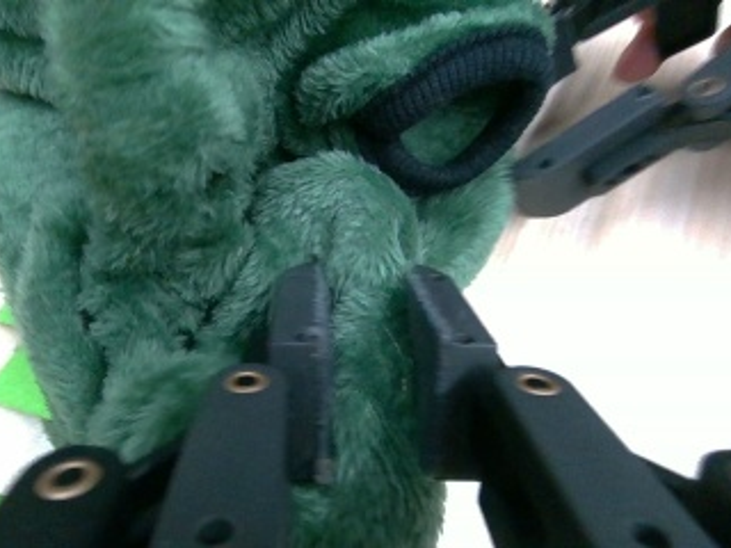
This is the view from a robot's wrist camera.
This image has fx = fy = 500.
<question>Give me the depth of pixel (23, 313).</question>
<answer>8.3 centimetres</answer>
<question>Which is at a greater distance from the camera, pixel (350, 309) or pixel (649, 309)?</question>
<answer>pixel (649, 309)</answer>
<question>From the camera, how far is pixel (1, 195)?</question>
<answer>8.1 centimetres</answer>
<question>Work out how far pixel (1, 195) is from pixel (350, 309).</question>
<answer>6.5 centimetres</answer>
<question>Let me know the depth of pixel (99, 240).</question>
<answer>8.0 centimetres</answer>
